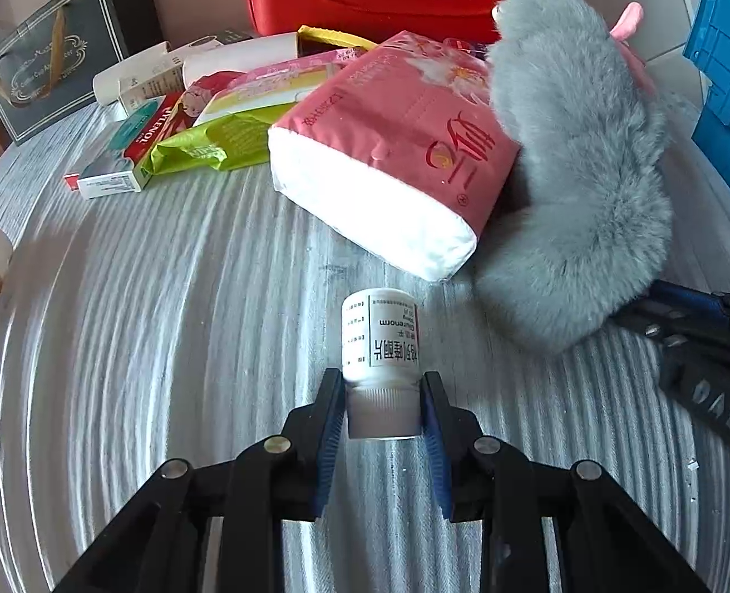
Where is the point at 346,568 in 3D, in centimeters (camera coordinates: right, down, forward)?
(-0.8, 9.7, 9.3)

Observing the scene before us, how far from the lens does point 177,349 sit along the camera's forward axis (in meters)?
0.135

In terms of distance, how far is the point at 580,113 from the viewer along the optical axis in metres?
0.094

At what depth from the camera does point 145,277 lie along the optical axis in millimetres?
153

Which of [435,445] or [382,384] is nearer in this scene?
[435,445]

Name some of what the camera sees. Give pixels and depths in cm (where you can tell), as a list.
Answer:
- red medicine box [157, 131]: 19.1 cm
- dark gift box [62, 58]
- pale ribbed desk [157, 334]: 13.7 cm
- small white pill bottle [380, 362]: 10.7 cm
- pink tissue pack [396, 152]: 11.2 cm
- grey fluffy slipper [575, 168]: 10.1 cm

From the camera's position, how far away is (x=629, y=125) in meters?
0.090

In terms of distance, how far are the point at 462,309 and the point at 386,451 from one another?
6.7cm

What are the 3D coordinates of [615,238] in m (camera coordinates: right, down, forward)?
(0.092, -0.021, 0.100)

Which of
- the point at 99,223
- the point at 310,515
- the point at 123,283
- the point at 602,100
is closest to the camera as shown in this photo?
the point at 310,515

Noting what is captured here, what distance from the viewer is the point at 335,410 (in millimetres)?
98

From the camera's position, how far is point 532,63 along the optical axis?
0.098 meters

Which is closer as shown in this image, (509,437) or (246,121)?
(509,437)

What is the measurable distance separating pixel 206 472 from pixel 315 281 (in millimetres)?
96

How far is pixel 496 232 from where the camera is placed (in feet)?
0.427

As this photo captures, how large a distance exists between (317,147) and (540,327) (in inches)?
4.32

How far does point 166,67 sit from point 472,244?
1.038 ft

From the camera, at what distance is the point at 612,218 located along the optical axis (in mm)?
99
